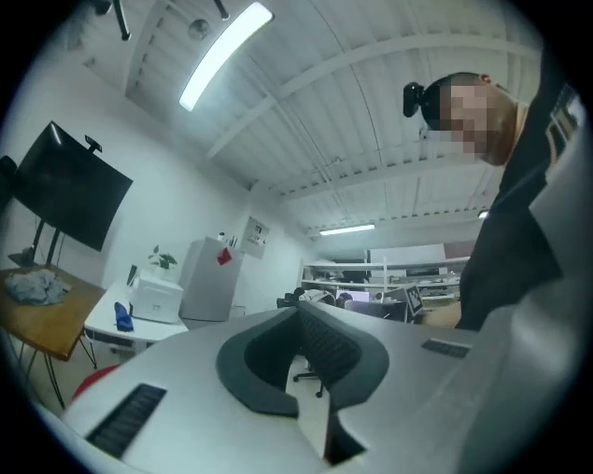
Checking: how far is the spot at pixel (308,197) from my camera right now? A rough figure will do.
2.3 metres

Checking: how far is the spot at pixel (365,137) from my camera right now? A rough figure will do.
1.4 metres

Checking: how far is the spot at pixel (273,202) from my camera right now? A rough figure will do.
2.6 metres

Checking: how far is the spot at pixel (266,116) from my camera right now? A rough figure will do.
1.3 metres

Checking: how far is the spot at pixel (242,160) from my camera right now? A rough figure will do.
2.0 metres

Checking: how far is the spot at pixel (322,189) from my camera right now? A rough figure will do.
2.2 metres

